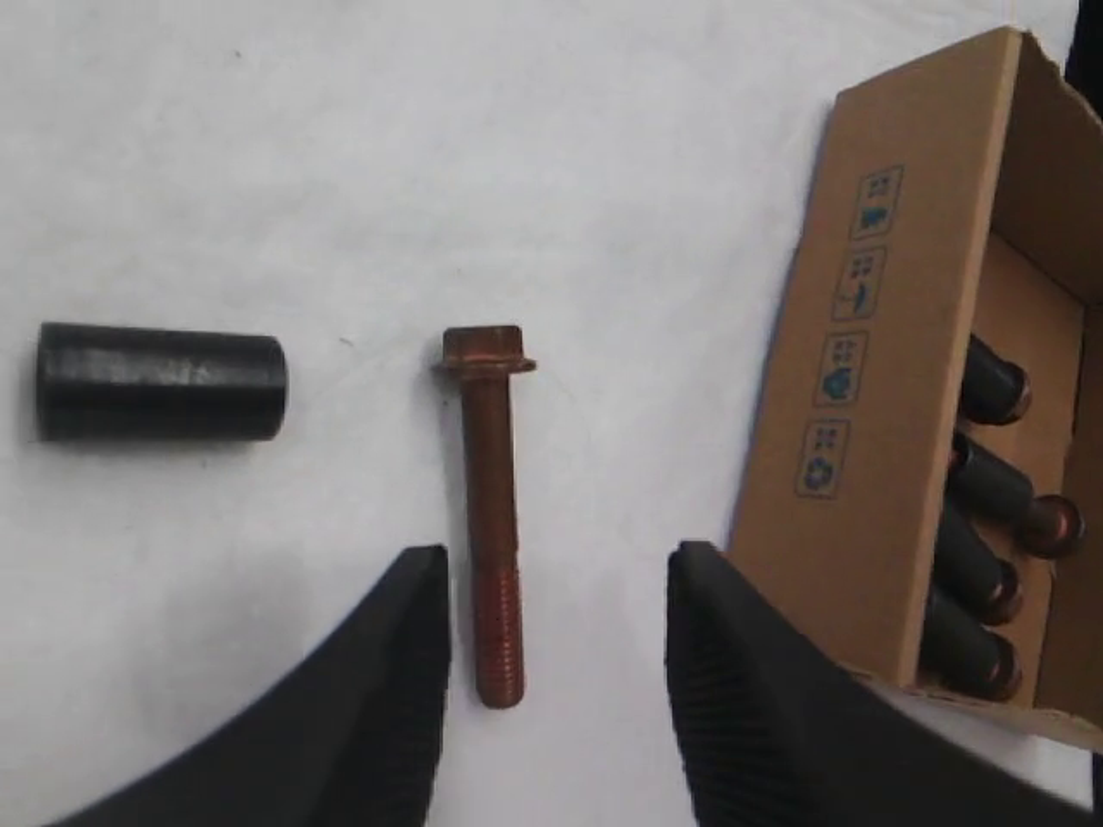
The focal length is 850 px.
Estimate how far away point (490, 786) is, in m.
0.17
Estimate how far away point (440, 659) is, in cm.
10.9
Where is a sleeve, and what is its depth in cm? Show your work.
Pixel: (159, 383)
Opposite edges: (162, 329), (162, 441)
Apparent size = 441 − 329 = 112 px
Actual size ≈ 1.7 cm
Distance from the camera = focal length × actual size ÷ apparent size = 850 × 1.7 ÷ 112 = 12.9 cm
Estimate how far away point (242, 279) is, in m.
0.15
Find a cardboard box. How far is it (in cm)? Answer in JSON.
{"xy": [879, 397], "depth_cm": 18.6}
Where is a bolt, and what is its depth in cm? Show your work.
Pixel: (490, 516)
Opposite edges: (487, 326), (487, 705)
Apparent size = 705 − 326 = 379 px
Actual size ≈ 7.2 cm
Distance from the camera = focal length × actual size ÷ apparent size = 850 × 7.2 ÷ 379 = 16.1 cm
